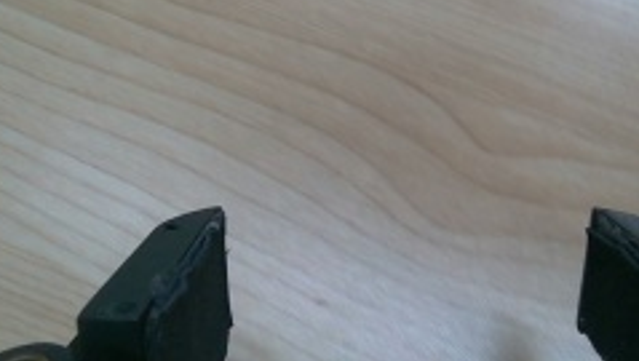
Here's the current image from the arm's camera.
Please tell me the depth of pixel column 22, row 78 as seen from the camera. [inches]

6.5 inches

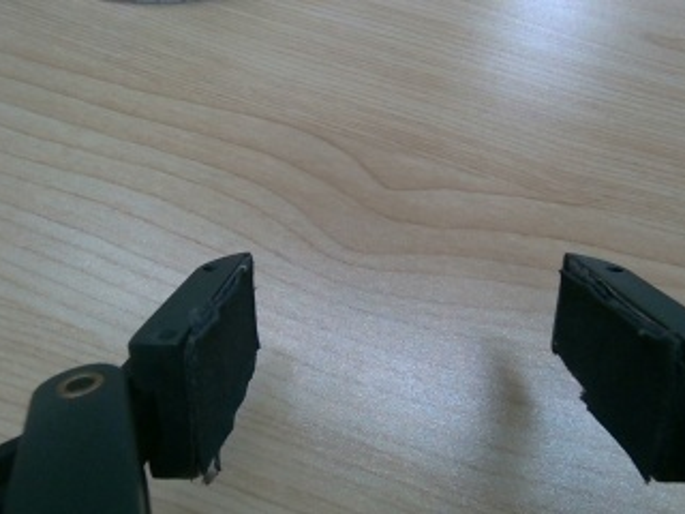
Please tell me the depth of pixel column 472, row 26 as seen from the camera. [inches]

7.2 inches

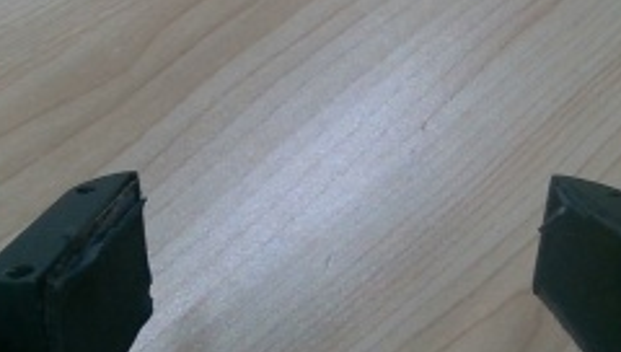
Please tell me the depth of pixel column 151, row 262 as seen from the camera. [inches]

5.4 inches

